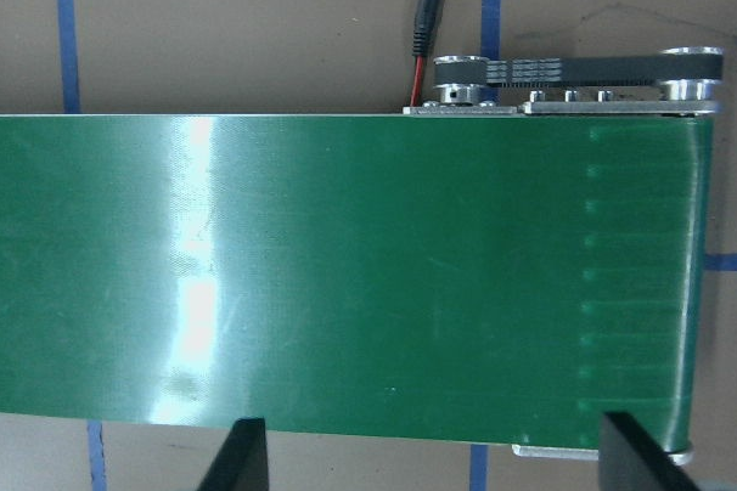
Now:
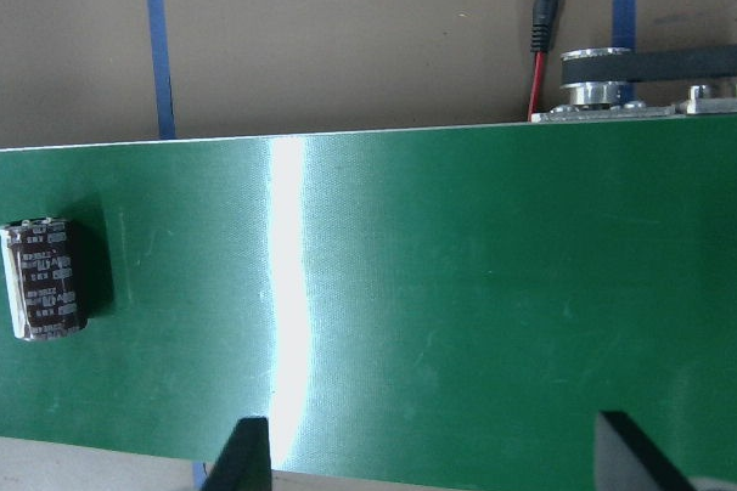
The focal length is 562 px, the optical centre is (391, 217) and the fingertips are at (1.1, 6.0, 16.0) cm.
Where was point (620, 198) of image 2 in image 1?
[475, 181]
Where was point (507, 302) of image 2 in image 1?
[381, 272]
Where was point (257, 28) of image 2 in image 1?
[165, 17]
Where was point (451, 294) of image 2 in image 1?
[334, 266]
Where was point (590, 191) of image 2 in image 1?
[451, 174]
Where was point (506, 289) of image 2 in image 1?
[381, 261]
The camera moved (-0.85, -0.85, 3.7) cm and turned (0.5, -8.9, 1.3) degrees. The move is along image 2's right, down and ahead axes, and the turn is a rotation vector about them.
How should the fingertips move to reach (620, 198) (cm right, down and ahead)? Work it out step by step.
Match in image 1: (475, 181)
Lens distortion: small
Corrected for the turn = (475, 181) rotated by (-0.5, 8.9, -1.3) degrees = (566, 182)
Parallax in x = 566 - 620 = -54 px
Pixels from centre = 566 - 391 = 175 px
Depth = (focal length · move right - pixels from centre · move ahead) / parallax = (562 · (-0.85) - 175 · 3.7) / (-54) = (-477.7 - 647.5) / (-54) = -1125.2 / (-54) = 20.8 cm
Right of the camera = (x - centre x) · depth / focal length = (620 - 391) · 20.8 / 562 = 8.5 cm
Down from the camera = (y - centre y) · depth / focal length = (198 - 217) · 20.8 / 562 = -0.7 cm
Offset = (right, down, depth) - fingertips = (8.5, -0.7, 20.8) - (1.1, 6.0, 16.0) = (7.4, -6.7, 4.8) cm
Between the fingers? no
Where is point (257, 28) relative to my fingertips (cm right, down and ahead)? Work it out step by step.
Match in image 1: (165, 17)
Lens distortion: small
Corrected for the turn = (165, 17) rotated by (-0.5, 8.9, -1.3) degrees = (258, 36)
Parallax in y = 36 - 28 = 8 px, too small to triangulate
Estimated depth ≈ 30.1 cm
Right of the camera = (x - centre x) · depth / focal length = (257 - 391) · 30.1 / 562 = -7.2 cm
Down from the camera = (y - centre y) · depth / focal length = (28 - 217) · 30.1 / 562 = -10.1 cm
Offset = (right, down, depth) - fingertips = (-7.2, -10.1, 30.1) - (1.1, 6.0, 16.0) = (-8.3, -16.1, 14.1) cm
Between the fingers? no
